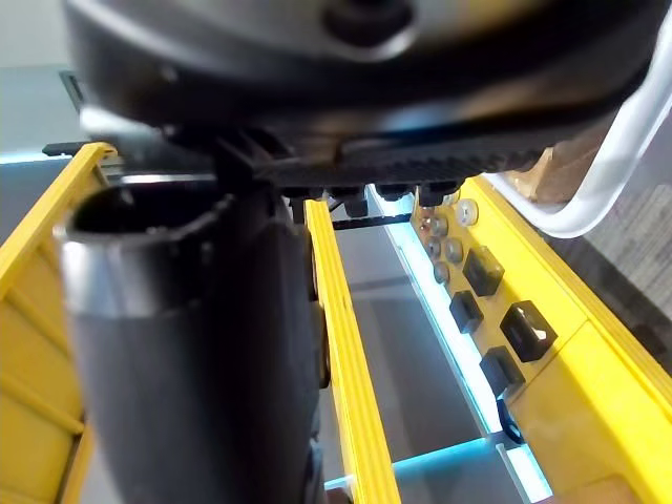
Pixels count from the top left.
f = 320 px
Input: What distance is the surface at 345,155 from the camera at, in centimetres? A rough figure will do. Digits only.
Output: 6
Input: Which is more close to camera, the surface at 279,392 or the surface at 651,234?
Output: surface at 279,392
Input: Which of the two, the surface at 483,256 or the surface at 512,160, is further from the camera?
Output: surface at 483,256
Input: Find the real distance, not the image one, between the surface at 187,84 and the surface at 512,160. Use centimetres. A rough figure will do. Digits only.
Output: 6
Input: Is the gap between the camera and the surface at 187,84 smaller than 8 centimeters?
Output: Yes
